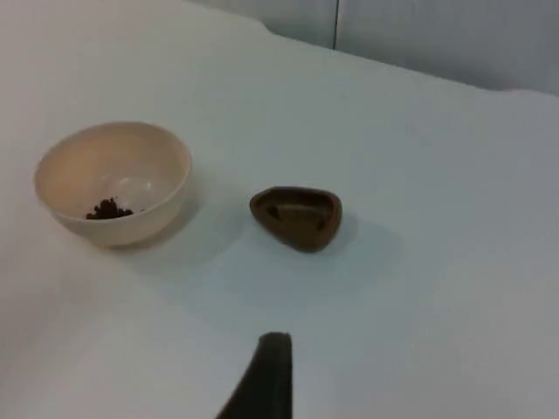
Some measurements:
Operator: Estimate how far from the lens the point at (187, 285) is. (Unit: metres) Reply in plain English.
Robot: Measured from the camera, the point at (187, 285) is 0.495 m away.
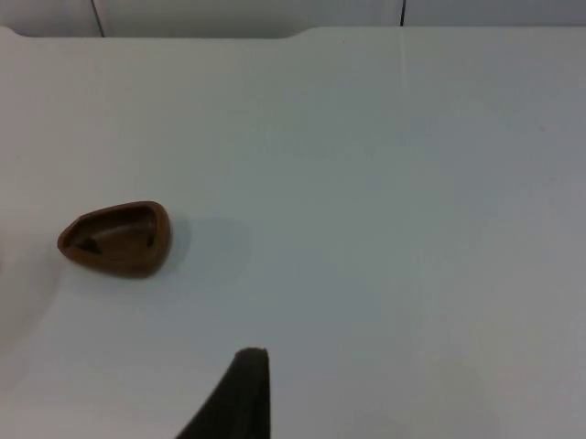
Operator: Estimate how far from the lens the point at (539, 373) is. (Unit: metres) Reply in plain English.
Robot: Measured from the camera, the point at (539, 373) is 0.411 m away.
